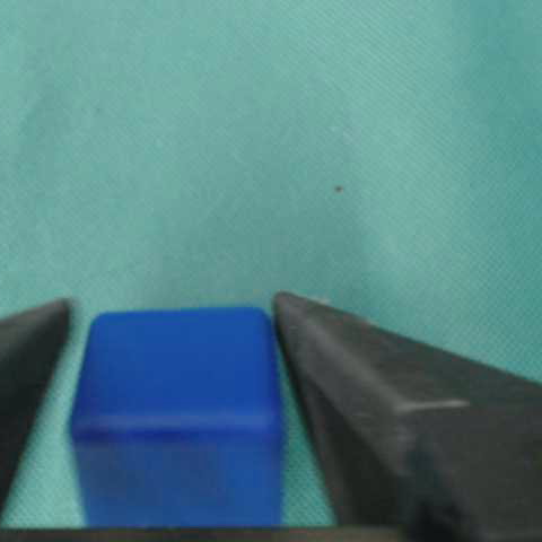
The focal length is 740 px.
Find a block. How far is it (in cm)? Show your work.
Location: (178, 372)
Edges: (71, 419), (282, 415)
Apparent size = √((282 − 71)² + (419 − 415)²) = 211 px
Actual size ≈ 3.6 cm
Depth = focal length × actual size ÷ apparent size = 740 × 3.6 ÷ 211 = 12.6 cm
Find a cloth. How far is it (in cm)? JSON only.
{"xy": [181, 147], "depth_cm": 20.0}
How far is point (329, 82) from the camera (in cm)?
19.9
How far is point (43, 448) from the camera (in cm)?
18.4
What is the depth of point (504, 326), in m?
0.18
